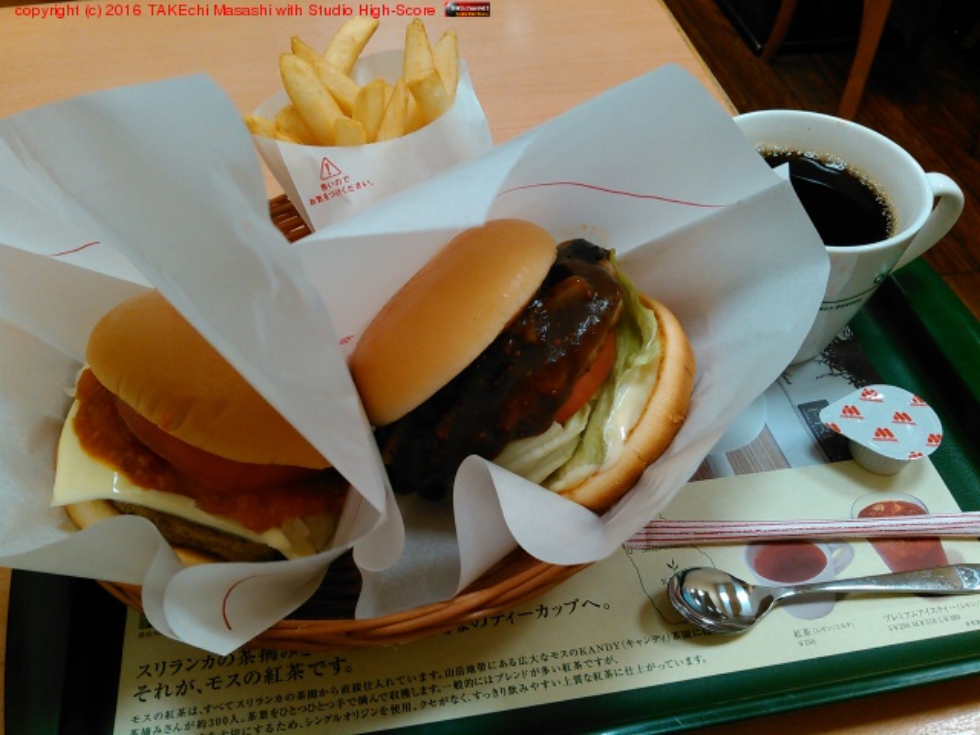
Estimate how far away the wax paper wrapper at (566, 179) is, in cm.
30.0
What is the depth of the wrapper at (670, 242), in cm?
30.0
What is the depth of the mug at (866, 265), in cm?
35.7
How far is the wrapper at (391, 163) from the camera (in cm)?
36.3
